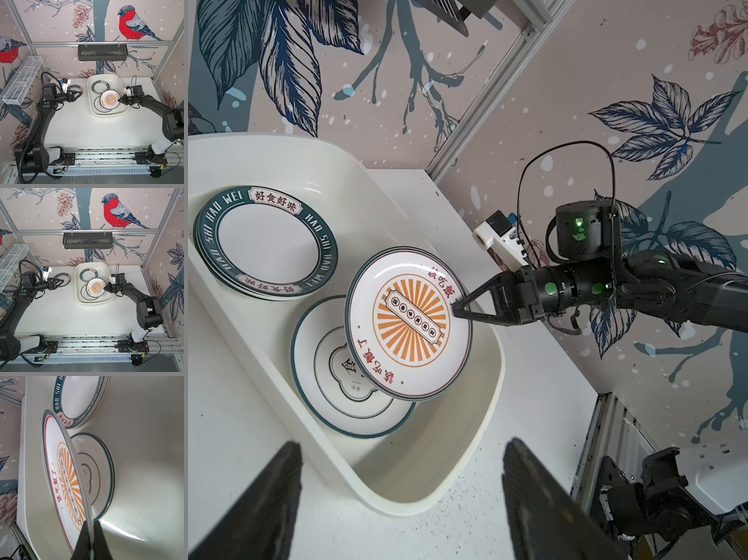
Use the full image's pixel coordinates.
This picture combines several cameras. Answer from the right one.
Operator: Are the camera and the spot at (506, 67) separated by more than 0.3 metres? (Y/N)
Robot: Y
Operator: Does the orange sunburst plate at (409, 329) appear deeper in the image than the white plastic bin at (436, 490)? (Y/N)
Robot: Y
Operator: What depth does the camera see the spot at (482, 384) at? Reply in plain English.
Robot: The depth of the spot at (482, 384) is 46.5 centimetres.
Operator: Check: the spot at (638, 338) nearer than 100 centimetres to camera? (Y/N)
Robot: Y
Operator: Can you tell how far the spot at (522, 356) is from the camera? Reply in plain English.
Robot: The camera is separated from the spot at (522, 356) by 70.4 centimetres.
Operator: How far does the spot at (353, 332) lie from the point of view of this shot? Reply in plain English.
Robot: The camera sees the spot at (353, 332) at a depth of 35.1 centimetres.
